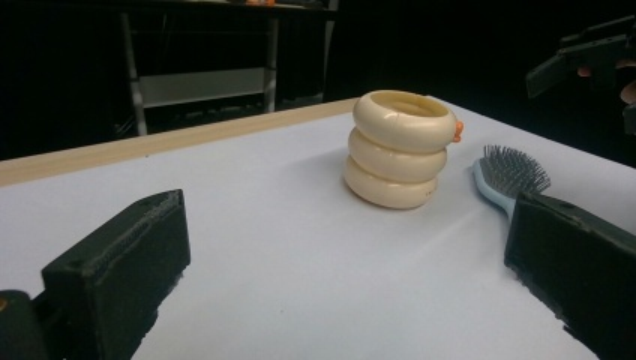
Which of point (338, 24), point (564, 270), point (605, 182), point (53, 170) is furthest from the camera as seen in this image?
point (338, 24)

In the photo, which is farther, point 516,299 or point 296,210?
point 296,210

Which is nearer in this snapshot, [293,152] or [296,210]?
[296,210]

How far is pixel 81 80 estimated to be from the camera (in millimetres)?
1143

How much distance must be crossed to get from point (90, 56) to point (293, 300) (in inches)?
50.90

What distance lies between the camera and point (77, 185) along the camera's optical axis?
30.5cm

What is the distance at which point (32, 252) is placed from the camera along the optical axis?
232 mm

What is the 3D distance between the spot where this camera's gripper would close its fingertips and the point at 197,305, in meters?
0.154

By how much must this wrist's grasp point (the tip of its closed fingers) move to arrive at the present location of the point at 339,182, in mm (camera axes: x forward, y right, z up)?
(260, 15, 5)

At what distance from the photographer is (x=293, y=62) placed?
235.4 cm

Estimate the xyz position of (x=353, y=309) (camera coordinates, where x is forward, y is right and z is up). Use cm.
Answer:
(22.8, 2.5, -9.1)

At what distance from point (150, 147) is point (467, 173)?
417 millimetres

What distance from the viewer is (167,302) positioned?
0.700 ft

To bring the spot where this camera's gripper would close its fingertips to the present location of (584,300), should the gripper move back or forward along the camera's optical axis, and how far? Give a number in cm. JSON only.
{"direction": "back", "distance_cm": 4.7}

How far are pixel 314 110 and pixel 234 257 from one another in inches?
16.38

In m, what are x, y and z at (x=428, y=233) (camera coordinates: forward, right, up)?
(0.313, 0.106, -0.051)

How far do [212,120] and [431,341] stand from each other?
201.2 cm

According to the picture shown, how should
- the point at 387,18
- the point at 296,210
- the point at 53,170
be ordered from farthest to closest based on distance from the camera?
the point at 387,18
the point at 53,170
the point at 296,210

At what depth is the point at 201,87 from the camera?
1662mm

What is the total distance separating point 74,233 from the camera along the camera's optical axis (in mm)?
254

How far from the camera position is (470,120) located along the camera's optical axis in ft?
2.062

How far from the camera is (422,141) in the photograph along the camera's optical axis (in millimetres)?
291

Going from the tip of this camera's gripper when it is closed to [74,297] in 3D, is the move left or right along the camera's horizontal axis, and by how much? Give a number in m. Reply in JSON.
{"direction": "left", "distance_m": 0.050}

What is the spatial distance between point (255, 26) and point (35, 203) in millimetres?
1767

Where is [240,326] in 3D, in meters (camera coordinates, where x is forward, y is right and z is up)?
(0.206, -0.049, -0.093)

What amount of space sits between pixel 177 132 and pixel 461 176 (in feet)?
1.301

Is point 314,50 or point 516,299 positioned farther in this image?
point 314,50
